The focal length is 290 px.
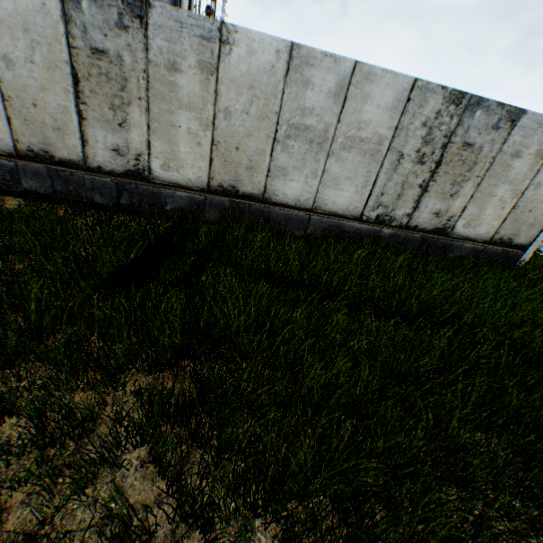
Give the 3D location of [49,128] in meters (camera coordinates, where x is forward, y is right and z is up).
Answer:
(5.51, -4.21, 2.72)

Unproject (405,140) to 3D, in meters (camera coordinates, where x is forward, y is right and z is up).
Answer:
(6.01, 2.82, 2.76)

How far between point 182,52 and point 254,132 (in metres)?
1.74

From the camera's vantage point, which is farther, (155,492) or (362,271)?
(362,271)

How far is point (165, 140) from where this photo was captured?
574cm

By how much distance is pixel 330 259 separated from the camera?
19.5ft

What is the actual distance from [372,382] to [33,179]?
7388mm

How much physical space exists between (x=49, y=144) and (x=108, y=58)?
6.67ft

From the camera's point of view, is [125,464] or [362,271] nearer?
[125,464]

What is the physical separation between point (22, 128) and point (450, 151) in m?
8.60

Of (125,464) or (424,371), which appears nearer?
(125,464)

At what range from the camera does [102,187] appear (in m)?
6.13

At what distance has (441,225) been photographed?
7193 millimetres

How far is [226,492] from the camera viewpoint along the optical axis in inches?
89.7

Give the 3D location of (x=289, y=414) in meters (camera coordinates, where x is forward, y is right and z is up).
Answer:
(3.04, 0.19, -1.51)

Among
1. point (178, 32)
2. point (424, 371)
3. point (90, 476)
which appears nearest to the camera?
point (90, 476)

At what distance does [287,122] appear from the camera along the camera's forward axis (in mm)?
5692

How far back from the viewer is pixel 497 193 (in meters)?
6.80

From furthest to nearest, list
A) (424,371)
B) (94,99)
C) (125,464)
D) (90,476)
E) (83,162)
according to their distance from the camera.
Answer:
(83,162) > (94,99) > (424,371) > (125,464) > (90,476)

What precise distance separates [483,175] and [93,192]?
8678mm

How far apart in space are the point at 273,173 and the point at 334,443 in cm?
517

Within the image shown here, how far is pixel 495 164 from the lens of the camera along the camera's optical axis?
641cm

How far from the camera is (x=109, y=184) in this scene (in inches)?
241
